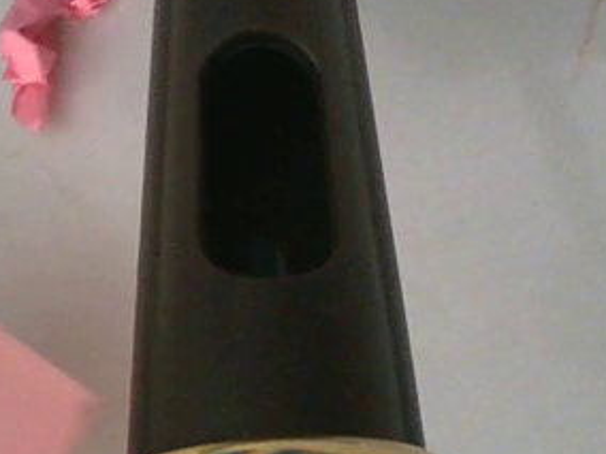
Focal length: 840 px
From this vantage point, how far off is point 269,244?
Approx. 7.5 cm.
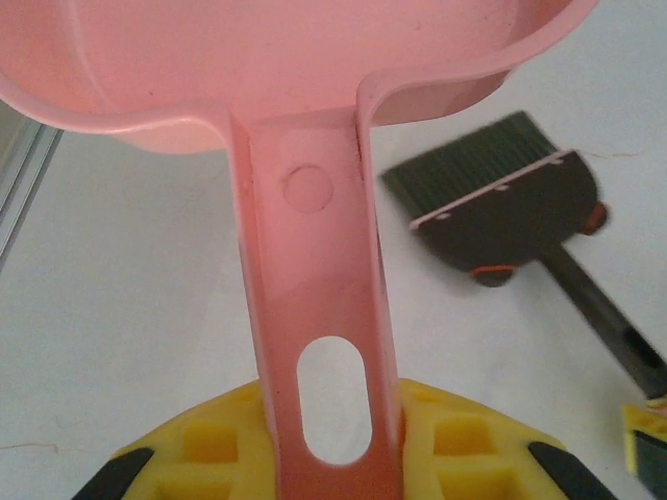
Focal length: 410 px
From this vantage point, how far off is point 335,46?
Approx. 10.6 cm.
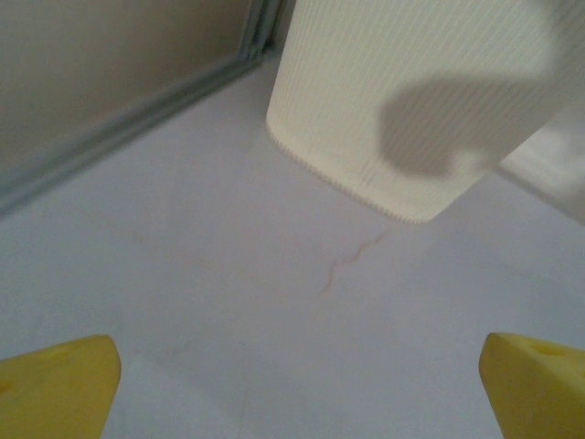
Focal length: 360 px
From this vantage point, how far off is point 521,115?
Approx. 22.8 cm.
